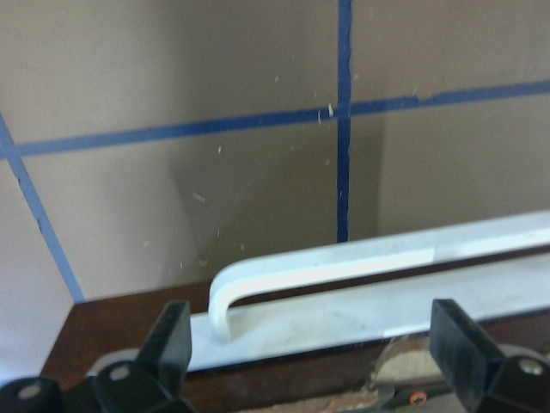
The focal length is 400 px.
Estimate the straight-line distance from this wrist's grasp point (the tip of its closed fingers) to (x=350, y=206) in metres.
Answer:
0.18

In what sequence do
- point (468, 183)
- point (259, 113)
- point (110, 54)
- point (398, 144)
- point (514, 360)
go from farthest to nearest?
1. point (468, 183)
2. point (398, 144)
3. point (259, 113)
4. point (110, 54)
5. point (514, 360)

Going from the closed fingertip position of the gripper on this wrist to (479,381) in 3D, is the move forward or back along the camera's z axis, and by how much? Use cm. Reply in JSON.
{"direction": "back", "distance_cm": 5.0}

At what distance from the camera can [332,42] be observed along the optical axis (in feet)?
0.84

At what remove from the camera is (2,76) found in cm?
24.8

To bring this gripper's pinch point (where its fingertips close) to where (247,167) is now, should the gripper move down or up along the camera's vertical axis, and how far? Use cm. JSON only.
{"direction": "up", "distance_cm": 6.7}

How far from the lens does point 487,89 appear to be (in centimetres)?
28.5

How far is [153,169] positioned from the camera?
29.6 centimetres

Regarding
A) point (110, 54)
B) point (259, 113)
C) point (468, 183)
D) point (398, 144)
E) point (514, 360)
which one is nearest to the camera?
point (514, 360)

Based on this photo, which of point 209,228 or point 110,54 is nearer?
point 110,54

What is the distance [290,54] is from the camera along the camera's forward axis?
25.8cm

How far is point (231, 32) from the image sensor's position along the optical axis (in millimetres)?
247

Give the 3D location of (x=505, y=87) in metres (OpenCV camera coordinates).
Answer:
(0.159, -0.084, 0.285)

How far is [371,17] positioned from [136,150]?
18.1 cm

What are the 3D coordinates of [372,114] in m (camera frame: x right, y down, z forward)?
(0.065, -0.065, 0.287)

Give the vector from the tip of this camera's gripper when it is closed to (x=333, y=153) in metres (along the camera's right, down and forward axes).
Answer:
(0.028, -0.078, 0.144)

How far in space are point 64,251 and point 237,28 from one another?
22.9cm

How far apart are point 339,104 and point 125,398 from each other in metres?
0.24

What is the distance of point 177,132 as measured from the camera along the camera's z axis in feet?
0.92

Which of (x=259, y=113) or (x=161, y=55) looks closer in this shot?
(x=161, y=55)

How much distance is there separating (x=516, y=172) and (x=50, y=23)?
1.151 ft

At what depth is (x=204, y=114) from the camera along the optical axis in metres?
0.28

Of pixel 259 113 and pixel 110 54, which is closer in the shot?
pixel 110 54

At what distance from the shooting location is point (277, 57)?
258 mm

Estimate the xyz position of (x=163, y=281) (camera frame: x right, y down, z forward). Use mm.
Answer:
(-106, 69, 363)

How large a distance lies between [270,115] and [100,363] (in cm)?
20.8

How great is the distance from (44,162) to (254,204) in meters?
0.15
